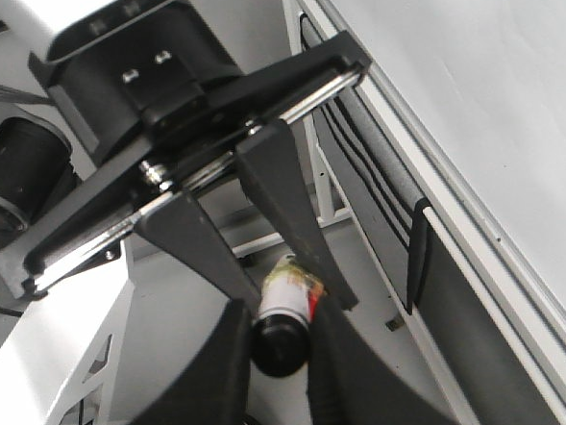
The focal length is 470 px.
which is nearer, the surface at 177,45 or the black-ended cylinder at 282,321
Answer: The black-ended cylinder at 282,321.
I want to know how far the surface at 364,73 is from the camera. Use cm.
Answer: About 19.2 centimetres.
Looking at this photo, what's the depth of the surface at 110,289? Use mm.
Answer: About 486 millimetres.
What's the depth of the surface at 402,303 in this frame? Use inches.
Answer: About 29.2 inches.
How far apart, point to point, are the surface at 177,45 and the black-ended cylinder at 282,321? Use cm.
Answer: About 10.5 centimetres.
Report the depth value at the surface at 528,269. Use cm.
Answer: About 33.0 centimetres.
